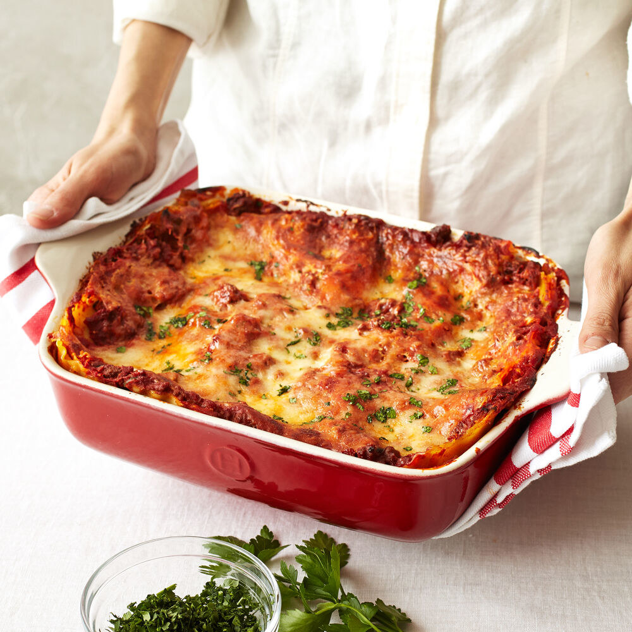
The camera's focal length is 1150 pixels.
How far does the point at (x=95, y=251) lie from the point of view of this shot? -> around 37.7 inches
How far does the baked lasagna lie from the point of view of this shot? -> around 36.3 inches
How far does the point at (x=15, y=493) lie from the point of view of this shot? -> around 34.1 inches
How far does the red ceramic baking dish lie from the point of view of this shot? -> around 30.0 inches
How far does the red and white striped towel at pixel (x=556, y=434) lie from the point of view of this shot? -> around 29.9 inches
